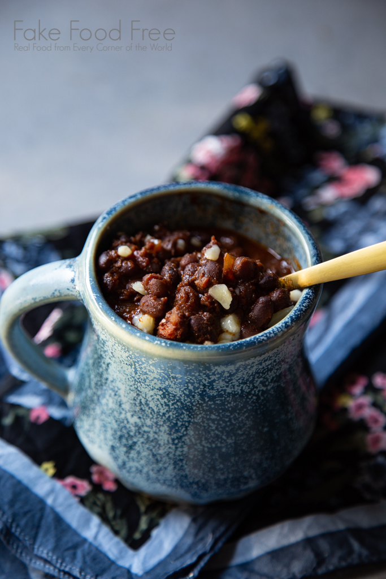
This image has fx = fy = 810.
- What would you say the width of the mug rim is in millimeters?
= 86
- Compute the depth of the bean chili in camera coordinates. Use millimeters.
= 307
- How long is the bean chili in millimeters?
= 73
